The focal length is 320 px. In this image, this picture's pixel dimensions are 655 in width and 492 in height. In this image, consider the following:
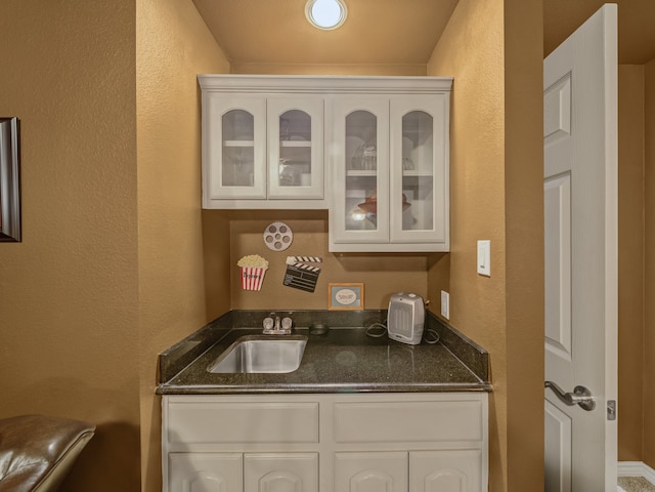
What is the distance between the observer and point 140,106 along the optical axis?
3.69 ft

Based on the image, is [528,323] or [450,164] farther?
[450,164]

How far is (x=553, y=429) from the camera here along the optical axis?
1.22 metres

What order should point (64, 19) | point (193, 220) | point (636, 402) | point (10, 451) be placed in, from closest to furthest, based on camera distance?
point (10, 451)
point (64, 19)
point (193, 220)
point (636, 402)

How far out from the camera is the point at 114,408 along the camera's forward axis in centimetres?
111

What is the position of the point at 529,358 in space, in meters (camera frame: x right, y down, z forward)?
(0.69, 0.38, 1.11)

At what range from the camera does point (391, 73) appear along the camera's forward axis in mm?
1980

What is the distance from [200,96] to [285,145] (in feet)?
1.57

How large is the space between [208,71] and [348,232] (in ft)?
3.65

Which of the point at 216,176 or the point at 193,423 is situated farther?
the point at 216,176

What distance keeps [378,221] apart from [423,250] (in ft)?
0.88

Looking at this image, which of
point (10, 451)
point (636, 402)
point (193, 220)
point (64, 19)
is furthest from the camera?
point (636, 402)

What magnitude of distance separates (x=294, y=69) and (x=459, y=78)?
101cm

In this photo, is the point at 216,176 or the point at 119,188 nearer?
the point at 119,188

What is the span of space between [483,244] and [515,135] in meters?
0.40

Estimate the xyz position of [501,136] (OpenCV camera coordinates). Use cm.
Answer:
(60, -38, 111)

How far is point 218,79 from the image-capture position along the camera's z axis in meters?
1.58

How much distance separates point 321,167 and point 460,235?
29.1 inches

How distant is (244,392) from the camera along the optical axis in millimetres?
1199

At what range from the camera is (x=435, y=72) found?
1811 millimetres

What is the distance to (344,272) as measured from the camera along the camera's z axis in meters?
2.02

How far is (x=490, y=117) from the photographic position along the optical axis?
1.19m

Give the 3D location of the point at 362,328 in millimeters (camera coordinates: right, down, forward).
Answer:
(217, 506, 1981)
